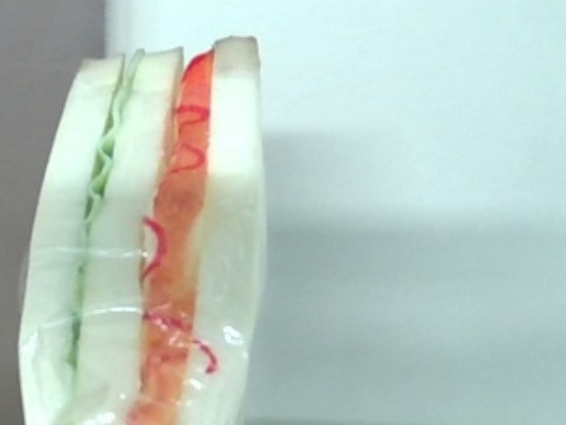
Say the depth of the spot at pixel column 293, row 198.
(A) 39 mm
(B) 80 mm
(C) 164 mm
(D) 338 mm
(D)
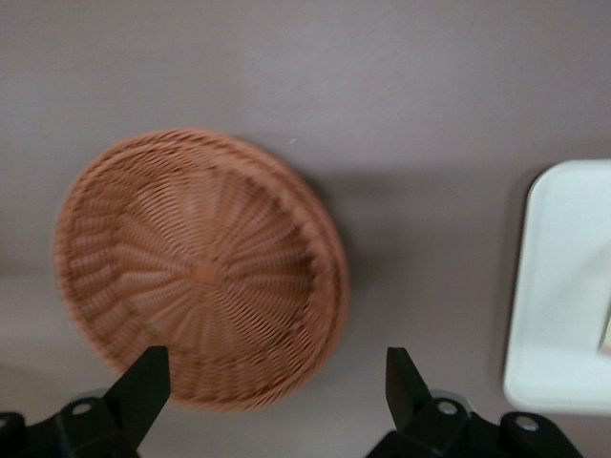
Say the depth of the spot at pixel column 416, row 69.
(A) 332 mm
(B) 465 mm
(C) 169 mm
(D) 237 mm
(A)
